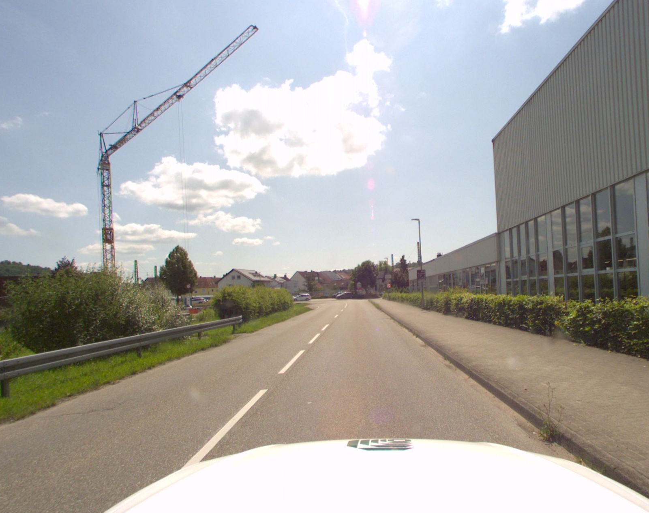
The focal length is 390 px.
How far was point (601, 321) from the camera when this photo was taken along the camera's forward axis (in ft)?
23.3

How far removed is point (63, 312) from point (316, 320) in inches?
563

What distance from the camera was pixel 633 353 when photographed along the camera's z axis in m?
6.16

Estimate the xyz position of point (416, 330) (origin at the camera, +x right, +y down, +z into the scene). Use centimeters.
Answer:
(317, 250, 1297)

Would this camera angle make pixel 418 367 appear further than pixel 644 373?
Yes

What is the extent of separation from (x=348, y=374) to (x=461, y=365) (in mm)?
2149

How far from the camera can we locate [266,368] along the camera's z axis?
329 inches

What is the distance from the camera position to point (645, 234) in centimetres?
968

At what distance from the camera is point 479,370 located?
627 cm

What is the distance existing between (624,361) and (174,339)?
44.2 ft

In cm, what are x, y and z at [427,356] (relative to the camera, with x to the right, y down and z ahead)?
(245, 230, 879)

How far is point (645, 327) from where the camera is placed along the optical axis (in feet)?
19.7

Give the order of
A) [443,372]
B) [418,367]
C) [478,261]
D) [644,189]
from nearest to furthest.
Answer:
[443,372] → [418,367] → [644,189] → [478,261]

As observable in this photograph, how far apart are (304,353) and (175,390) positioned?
3.75 meters

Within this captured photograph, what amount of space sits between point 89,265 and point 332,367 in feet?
26.2

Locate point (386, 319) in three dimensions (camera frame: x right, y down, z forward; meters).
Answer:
(3.67, 3.55, 21.99)

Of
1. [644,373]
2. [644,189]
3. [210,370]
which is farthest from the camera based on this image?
[644,189]

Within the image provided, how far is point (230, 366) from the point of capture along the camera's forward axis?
8966 millimetres

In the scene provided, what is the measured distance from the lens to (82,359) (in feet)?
28.9

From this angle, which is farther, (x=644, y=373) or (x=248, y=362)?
(x=248, y=362)

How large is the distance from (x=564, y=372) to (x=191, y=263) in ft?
253

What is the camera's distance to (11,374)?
23.3 feet
